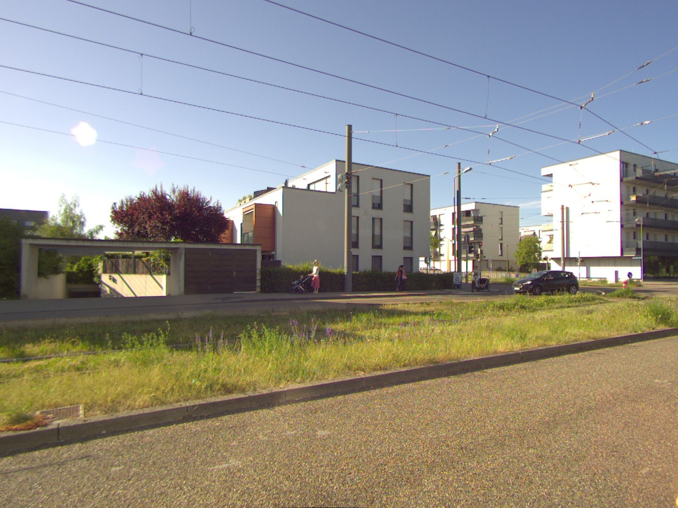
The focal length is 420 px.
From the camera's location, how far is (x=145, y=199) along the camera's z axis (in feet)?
95.5

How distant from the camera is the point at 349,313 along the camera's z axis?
12952 millimetres

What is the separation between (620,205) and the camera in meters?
55.7

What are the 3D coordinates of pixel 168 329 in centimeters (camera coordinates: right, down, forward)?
(-383, 162, 924)

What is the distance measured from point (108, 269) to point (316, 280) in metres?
16.3

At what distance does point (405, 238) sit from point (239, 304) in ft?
69.7

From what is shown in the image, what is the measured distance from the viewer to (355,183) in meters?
31.5

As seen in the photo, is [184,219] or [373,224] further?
[373,224]

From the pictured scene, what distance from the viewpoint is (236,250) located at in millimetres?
22421

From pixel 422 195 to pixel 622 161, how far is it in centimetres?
3819

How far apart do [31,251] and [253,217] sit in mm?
12564

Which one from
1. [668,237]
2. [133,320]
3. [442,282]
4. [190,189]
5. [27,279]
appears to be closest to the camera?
[133,320]

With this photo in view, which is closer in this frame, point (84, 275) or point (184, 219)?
point (184, 219)

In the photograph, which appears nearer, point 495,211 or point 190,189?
point 190,189

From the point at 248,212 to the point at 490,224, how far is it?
5994 centimetres

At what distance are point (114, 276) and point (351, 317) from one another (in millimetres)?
23915

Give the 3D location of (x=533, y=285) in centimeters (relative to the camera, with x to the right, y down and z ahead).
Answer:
(1170, 185, 2545)

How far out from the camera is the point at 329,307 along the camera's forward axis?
14302 millimetres

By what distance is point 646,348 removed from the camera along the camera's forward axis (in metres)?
7.28

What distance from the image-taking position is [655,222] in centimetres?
6006

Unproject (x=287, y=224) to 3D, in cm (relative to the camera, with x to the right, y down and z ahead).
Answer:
(-351, -191, 2804)

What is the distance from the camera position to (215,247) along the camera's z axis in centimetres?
2186

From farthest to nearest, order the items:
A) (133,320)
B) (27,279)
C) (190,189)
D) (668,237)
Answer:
(668,237) → (190,189) → (27,279) → (133,320)
